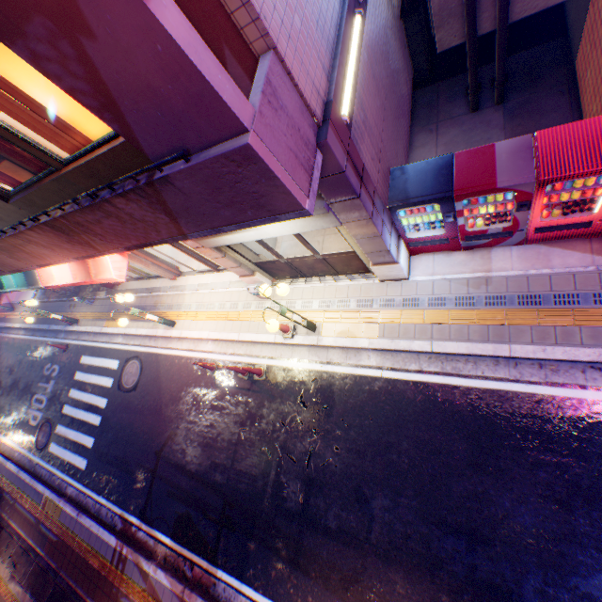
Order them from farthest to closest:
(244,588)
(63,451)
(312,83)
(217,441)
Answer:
(63,451) > (217,441) > (244,588) > (312,83)

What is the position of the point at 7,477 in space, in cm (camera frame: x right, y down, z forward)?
(-1311, 789, 1347)

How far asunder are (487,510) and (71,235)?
8.82 meters

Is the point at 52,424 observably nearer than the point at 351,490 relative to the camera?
No

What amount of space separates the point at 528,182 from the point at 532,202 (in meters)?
0.68

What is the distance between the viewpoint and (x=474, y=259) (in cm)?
657

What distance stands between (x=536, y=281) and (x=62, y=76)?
24.7 ft

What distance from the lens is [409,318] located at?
6844 mm

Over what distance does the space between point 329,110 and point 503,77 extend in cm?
590

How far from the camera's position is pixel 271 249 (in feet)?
23.8

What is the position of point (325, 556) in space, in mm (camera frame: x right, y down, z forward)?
(524, 5369, 6328)

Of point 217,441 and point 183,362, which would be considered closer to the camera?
point 217,441

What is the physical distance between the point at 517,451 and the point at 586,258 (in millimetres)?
3760

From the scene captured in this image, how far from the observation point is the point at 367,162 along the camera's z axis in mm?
5328

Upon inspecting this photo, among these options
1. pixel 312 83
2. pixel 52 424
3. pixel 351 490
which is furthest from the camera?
pixel 52 424

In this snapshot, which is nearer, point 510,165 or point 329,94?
point 329,94

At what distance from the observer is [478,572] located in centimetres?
510

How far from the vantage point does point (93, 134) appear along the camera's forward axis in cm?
565

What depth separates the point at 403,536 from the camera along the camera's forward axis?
577 centimetres

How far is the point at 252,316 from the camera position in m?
9.27

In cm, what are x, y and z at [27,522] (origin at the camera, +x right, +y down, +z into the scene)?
(-1055, 855, 1162)

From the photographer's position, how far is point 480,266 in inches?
255

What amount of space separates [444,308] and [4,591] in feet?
57.3
